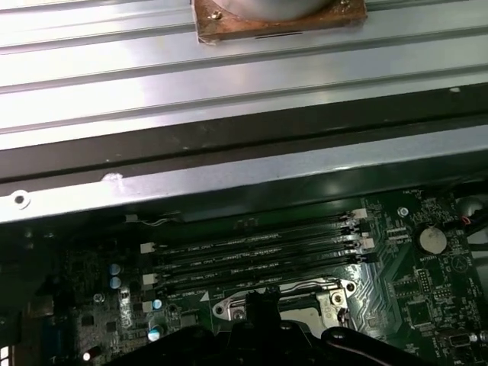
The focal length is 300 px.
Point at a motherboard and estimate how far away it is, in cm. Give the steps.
Location: (375, 264)
Edge pixels: (66, 278), (477, 277)
Size in pixels = sqrt((477 - 66)**2 + (278 - 277)**2) = 411 px
Real size ~ 30.0 cm
Distance from the camera = focal length * real size / size in pixels = 300 * 30.0 / 411 = 21.9 cm
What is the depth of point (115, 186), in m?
0.076
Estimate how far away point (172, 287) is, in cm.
21.3
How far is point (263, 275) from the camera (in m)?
0.216
